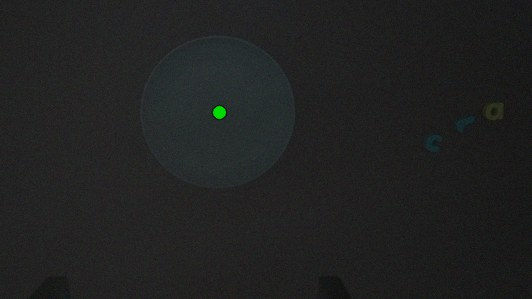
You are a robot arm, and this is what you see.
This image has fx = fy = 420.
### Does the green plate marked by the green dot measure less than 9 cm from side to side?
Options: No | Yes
No

